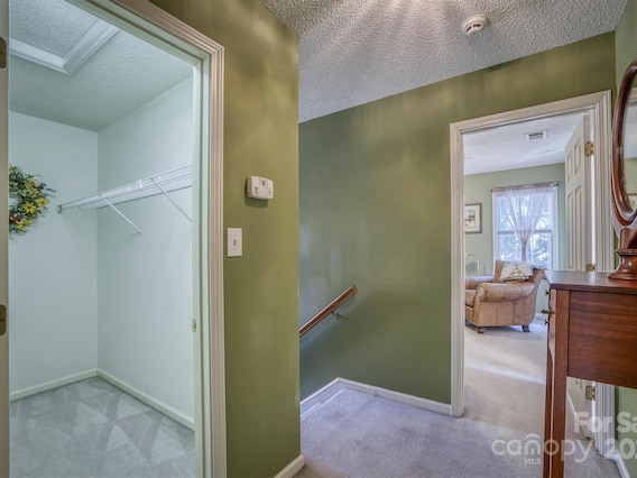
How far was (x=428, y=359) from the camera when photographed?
2312mm

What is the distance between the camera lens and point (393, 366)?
2.48 meters

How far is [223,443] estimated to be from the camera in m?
1.33

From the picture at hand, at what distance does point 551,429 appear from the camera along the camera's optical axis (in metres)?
1.02

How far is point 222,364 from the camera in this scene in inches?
52.5

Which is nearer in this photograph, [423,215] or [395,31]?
[395,31]

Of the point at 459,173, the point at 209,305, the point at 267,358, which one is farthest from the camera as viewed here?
the point at 459,173

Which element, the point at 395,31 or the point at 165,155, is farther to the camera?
the point at 165,155

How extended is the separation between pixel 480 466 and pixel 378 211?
1.79 m

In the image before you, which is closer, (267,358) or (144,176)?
(267,358)

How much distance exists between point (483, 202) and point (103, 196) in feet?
19.8

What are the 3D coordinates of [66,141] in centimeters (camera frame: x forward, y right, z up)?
(298, -233, 90)

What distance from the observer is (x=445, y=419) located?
84.5 inches

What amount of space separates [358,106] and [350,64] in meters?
0.62

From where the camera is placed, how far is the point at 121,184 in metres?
2.82

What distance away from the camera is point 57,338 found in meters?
2.91

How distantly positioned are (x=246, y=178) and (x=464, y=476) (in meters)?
1.89

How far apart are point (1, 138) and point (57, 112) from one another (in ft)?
8.00

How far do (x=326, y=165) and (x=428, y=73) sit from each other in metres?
1.13

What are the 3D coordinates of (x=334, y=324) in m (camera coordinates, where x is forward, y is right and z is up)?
(2.84, 0.16, -0.79)

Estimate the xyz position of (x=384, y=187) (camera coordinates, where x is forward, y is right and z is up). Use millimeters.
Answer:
(2557, 552, 425)

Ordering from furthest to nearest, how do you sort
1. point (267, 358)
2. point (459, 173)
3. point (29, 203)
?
1. point (29, 203)
2. point (459, 173)
3. point (267, 358)

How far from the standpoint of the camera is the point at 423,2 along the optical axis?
60.1 inches
